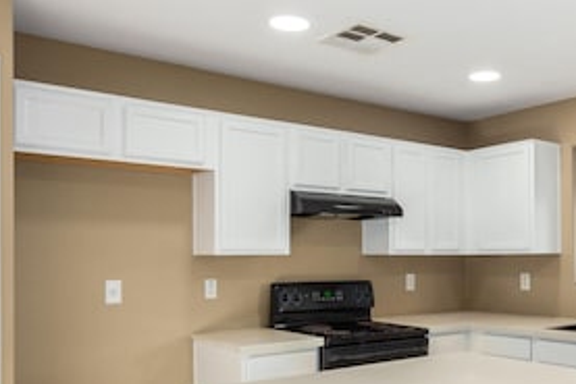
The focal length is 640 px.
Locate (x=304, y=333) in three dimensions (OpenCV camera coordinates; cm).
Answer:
(10, 81, 362)

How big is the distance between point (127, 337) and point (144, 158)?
960 mm

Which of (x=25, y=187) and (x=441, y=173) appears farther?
(x=441, y=173)

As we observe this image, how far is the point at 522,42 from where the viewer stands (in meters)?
3.18

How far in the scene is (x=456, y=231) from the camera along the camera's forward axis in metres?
4.48

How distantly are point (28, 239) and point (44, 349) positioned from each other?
0.54m

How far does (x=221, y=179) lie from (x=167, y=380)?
1.15m

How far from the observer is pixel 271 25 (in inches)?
123

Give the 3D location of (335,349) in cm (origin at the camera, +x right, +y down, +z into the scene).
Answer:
(27, 86, 344)

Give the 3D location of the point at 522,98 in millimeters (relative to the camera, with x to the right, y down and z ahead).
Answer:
(1599, -634, 4254)

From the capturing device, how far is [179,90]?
3803 millimetres

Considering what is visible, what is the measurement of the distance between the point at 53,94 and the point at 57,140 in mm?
205

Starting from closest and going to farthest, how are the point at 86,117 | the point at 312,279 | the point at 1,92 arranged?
the point at 1,92, the point at 86,117, the point at 312,279

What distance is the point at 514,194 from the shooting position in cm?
419

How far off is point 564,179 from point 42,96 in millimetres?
3136

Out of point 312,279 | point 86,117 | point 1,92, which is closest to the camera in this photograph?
point 1,92

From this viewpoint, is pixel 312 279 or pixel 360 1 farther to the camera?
pixel 312 279

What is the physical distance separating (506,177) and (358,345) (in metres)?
1.65

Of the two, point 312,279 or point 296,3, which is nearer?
point 296,3

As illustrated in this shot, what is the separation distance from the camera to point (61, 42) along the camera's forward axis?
3.51m

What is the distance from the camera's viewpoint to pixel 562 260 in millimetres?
4147

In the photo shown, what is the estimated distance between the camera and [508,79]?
384 centimetres

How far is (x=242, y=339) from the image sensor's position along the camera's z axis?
3.48 meters
